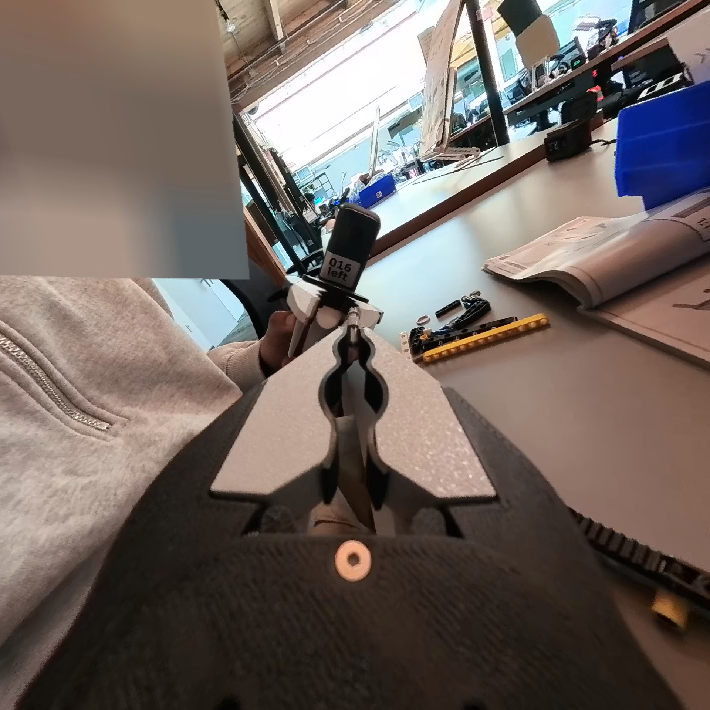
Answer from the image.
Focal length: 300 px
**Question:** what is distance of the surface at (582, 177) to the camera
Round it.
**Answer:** About 48 cm

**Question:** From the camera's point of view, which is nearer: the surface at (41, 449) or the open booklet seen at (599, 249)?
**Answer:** The surface at (41, 449)

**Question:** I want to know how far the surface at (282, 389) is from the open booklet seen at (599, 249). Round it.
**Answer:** About 26 cm

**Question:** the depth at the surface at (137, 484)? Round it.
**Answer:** About 16 cm

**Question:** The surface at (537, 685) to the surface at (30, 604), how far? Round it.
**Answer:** About 17 cm

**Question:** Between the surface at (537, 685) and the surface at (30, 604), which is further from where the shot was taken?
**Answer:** The surface at (30, 604)

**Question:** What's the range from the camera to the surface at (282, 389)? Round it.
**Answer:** About 9 cm

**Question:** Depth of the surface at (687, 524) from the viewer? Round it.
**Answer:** About 11 cm

